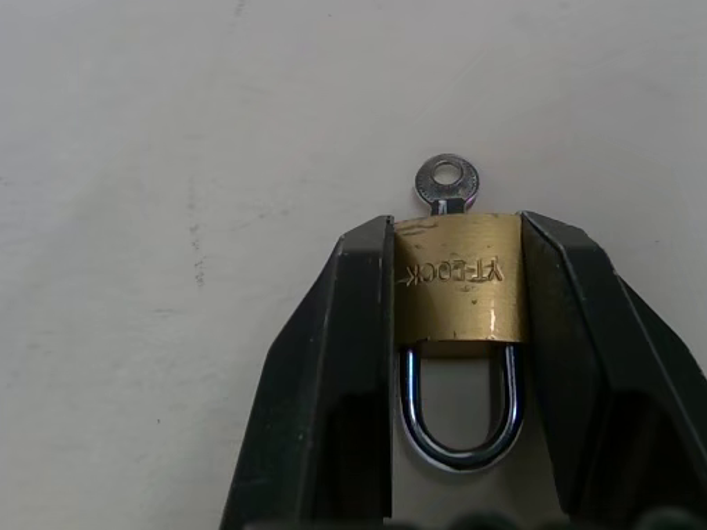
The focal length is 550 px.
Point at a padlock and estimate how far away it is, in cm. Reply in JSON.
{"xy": [458, 307], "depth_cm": 9.1}
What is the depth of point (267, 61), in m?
0.134
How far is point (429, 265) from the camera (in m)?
0.095
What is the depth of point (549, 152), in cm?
11.5
